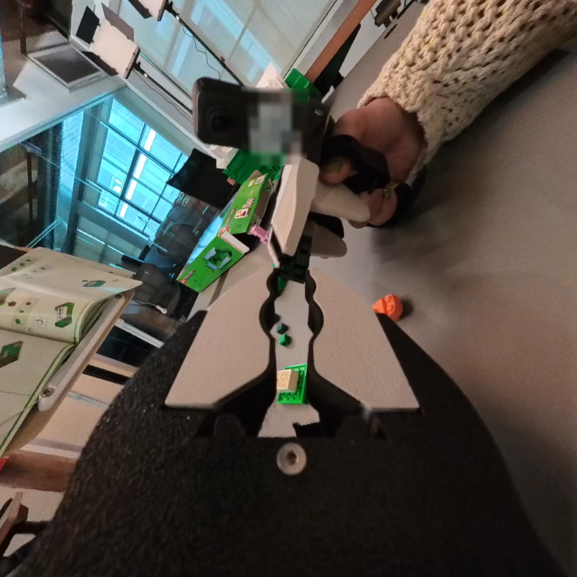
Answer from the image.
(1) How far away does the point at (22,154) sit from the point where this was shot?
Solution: 3.62 meters
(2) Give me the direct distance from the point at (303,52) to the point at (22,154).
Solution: 4.29 meters
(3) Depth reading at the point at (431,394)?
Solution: 0.07 meters
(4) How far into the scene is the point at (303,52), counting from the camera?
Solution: 3.25 meters
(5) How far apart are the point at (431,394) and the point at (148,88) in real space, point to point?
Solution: 5.01 meters
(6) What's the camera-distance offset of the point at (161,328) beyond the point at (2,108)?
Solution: 1.42 meters
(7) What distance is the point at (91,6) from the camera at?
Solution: 2.95 meters
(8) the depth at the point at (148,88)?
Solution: 3.56 meters
